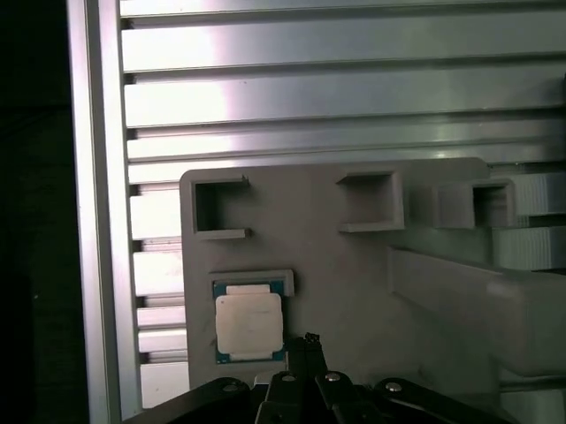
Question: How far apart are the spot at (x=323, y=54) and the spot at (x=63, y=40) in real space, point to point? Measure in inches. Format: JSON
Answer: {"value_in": 44.8}

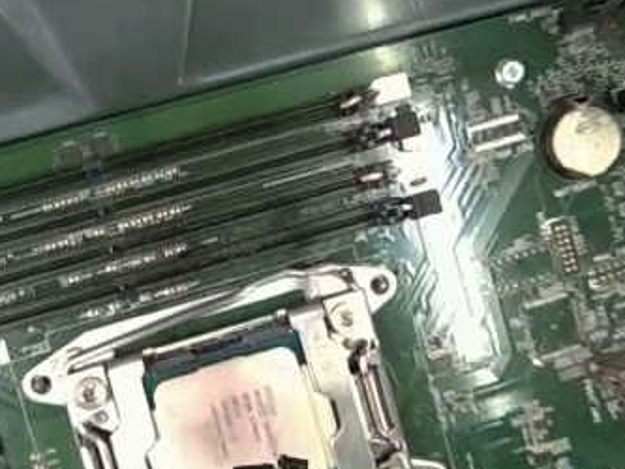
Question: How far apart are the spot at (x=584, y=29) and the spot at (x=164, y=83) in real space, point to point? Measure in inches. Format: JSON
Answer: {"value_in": 4.8}

